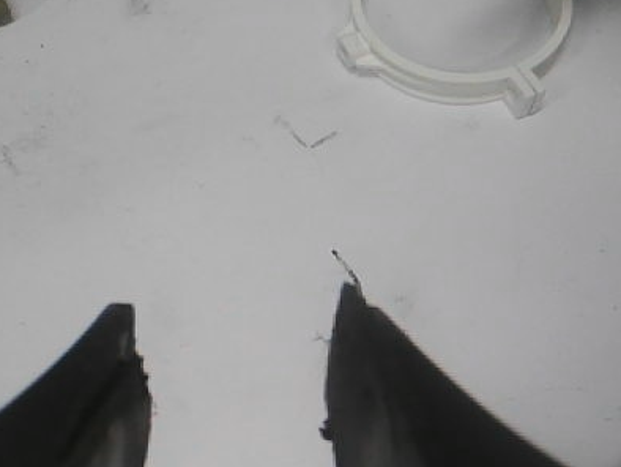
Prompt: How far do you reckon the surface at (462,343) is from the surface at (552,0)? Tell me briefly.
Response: About 21.5 centimetres apart.

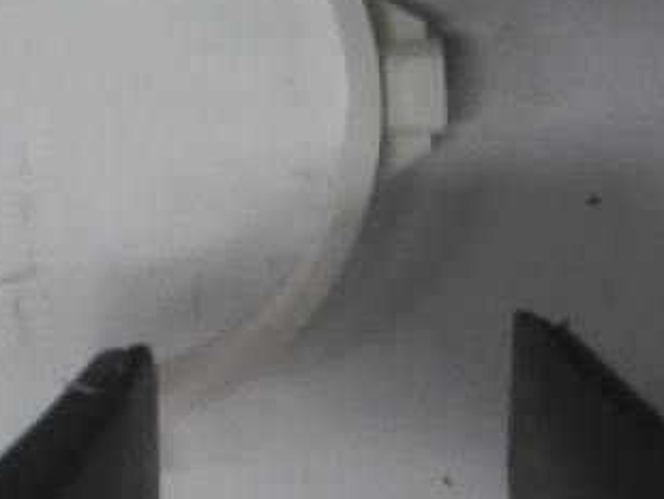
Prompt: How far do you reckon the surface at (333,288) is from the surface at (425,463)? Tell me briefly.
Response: About 4.1 centimetres apart.

